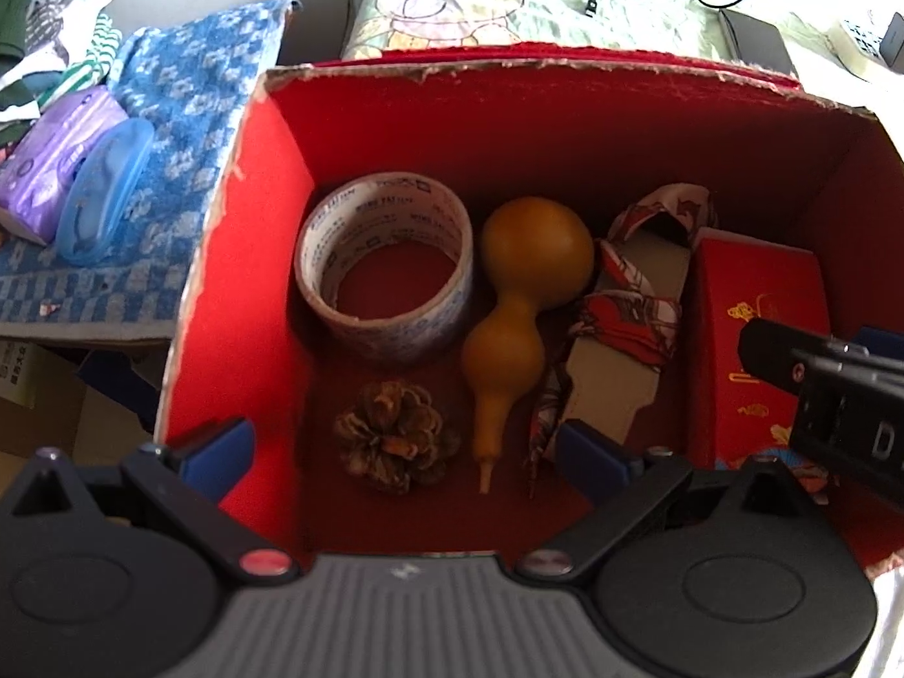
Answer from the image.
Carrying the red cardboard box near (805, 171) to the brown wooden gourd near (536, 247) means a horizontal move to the left in the frame.
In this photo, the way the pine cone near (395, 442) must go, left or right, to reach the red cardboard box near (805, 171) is right.
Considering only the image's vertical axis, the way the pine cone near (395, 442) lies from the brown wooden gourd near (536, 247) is down.
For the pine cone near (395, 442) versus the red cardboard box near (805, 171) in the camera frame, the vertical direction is down.
